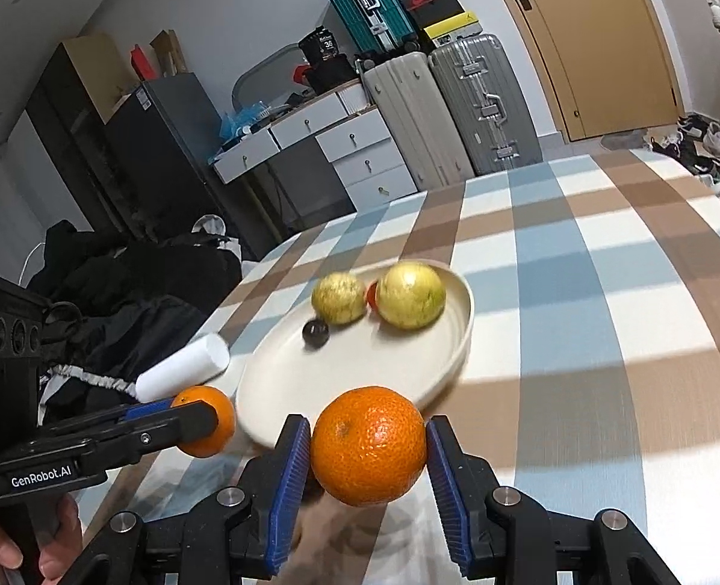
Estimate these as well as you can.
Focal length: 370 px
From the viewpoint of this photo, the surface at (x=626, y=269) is 23.5 cm away.
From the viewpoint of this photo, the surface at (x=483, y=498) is 7.5 cm away.
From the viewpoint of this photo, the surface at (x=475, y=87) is 158.6 cm away.
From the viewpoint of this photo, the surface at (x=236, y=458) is 26.2 cm away.
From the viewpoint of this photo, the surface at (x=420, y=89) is 166.9 cm away.
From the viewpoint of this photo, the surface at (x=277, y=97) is 231.7 cm away.
